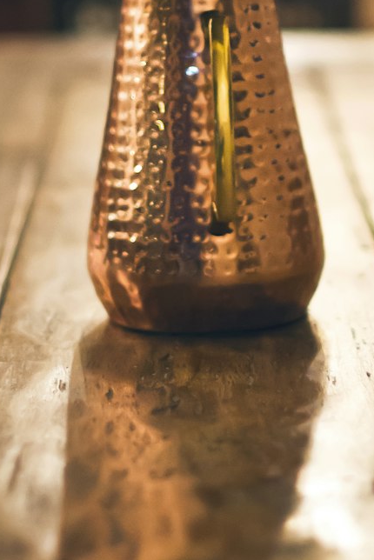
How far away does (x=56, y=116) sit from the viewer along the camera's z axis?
1.32 metres

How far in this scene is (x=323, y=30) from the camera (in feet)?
6.98

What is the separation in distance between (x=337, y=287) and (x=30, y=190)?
352mm

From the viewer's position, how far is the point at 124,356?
2.21 feet

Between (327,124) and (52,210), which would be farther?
(327,124)

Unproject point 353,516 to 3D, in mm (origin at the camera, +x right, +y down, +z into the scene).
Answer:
(63, 89, 499)

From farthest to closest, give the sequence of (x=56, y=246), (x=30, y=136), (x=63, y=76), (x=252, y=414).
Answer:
(x=63, y=76) → (x=30, y=136) → (x=56, y=246) → (x=252, y=414)

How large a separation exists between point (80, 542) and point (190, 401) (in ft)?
0.47

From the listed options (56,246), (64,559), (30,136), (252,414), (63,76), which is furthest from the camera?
(63,76)

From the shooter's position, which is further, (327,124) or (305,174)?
(327,124)

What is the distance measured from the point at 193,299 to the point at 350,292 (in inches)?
5.6

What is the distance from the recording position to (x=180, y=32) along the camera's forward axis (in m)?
0.65

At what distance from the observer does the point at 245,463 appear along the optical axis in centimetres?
54

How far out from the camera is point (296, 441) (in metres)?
0.56

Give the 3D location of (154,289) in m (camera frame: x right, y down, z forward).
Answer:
(-0.02, 0.00, 0.67)

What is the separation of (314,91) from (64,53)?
40 cm

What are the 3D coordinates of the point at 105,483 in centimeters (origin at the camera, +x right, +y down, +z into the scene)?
(-3, 8, 53)

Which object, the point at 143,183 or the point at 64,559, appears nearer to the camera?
the point at 64,559

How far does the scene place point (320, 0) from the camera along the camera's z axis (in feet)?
7.03

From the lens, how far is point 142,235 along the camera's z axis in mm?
661

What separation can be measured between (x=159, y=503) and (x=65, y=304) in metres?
0.27

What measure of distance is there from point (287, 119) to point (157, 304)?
0.12 metres

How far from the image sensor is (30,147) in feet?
3.92
